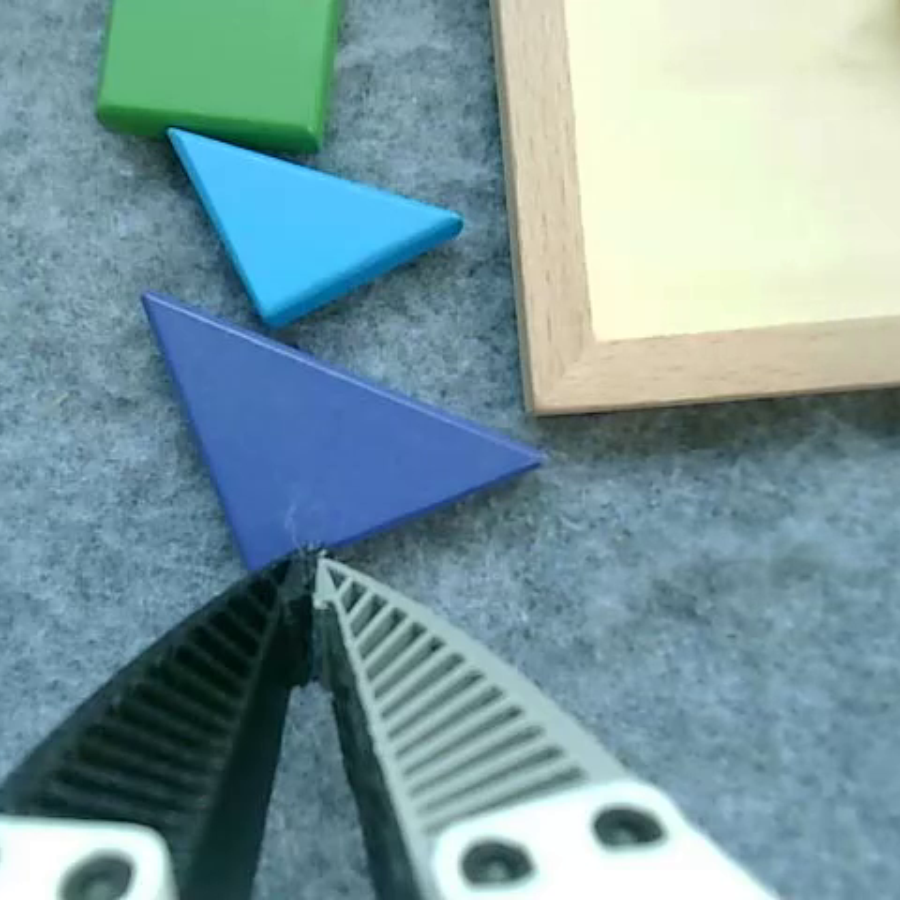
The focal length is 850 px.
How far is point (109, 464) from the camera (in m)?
0.135
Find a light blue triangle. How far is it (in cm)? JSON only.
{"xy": [304, 235], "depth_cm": 12.7}
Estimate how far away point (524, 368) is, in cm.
12.5
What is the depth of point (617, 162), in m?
0.131
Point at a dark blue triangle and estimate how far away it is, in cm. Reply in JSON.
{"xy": [325, 441], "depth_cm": 12.4}
